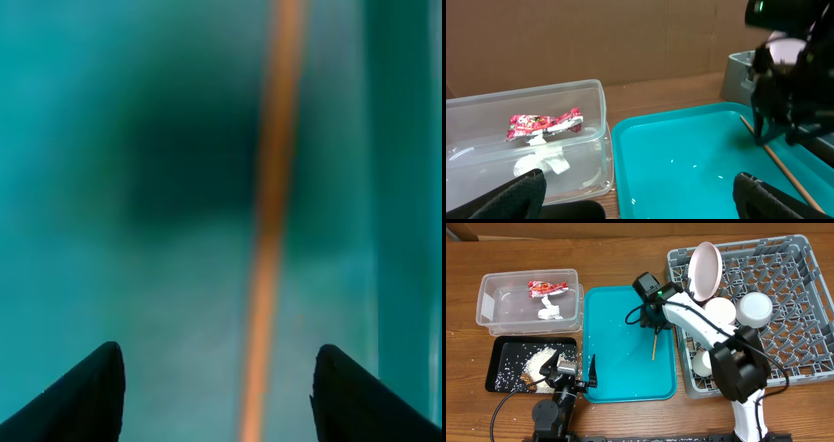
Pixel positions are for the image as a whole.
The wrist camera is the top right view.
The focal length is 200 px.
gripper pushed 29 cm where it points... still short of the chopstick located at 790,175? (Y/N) N.
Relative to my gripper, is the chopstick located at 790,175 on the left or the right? right
